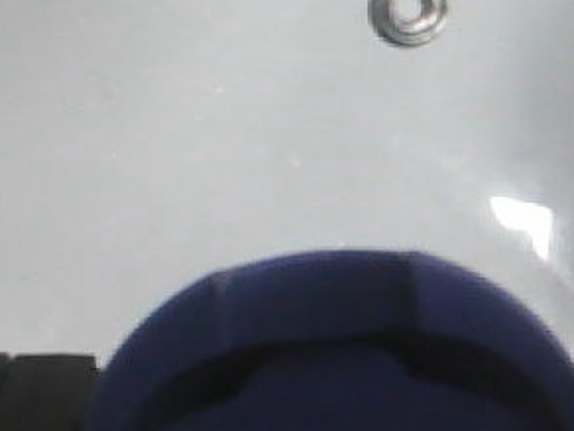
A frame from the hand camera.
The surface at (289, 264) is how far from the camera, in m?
Approximately 0.094 m.
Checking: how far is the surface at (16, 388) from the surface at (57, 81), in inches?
Approximately 8.2 in.
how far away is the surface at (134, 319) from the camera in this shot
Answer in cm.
Approximately 30.4 cm.
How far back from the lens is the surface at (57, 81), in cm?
Approximately 29.6 cm.
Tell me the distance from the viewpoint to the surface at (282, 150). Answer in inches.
Approximately 11.8 in.
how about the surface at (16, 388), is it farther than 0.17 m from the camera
No.
